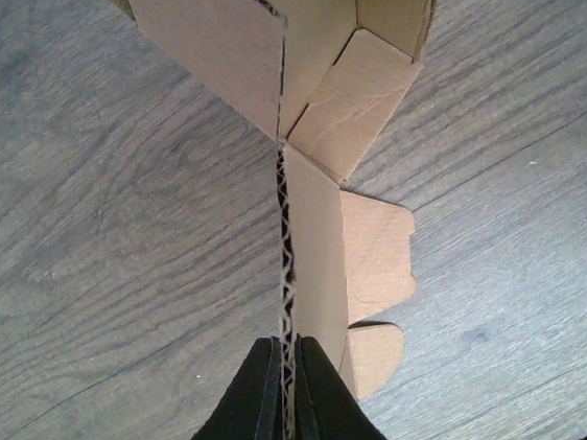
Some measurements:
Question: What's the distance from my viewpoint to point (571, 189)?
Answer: Close to 10.1 inches.

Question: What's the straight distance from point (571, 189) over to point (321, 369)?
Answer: Straight line: 10.0 inches.

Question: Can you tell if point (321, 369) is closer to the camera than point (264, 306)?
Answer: Yes

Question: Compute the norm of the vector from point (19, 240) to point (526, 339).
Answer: My estimate is 14.4 inches.

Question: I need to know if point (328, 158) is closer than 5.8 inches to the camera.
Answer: No

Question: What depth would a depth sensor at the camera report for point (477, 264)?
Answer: That's 10.5 inches.

